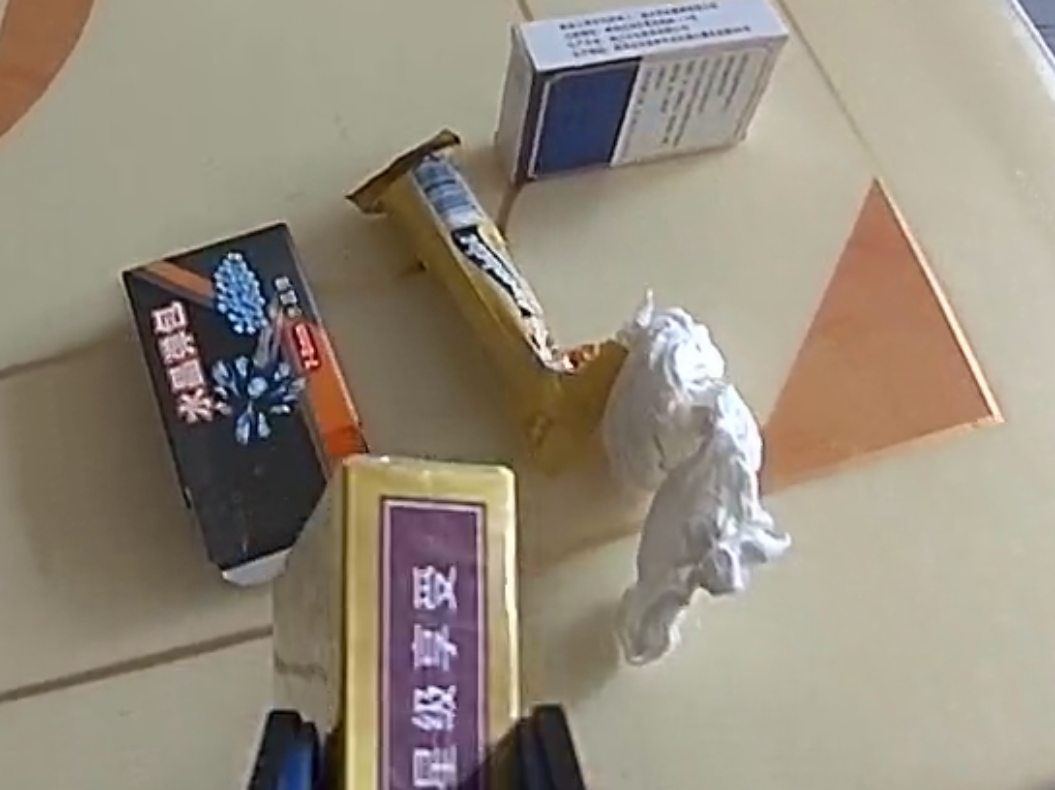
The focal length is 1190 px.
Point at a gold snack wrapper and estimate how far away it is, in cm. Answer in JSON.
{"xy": [554, 390], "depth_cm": 33.0}
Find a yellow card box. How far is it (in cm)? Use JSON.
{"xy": [393, 607], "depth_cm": 11.8}
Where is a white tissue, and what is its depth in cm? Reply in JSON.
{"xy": [684, 442], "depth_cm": 30.8}
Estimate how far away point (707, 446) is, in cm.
29.0
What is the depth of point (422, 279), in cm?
37.1
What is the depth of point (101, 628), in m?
0.33
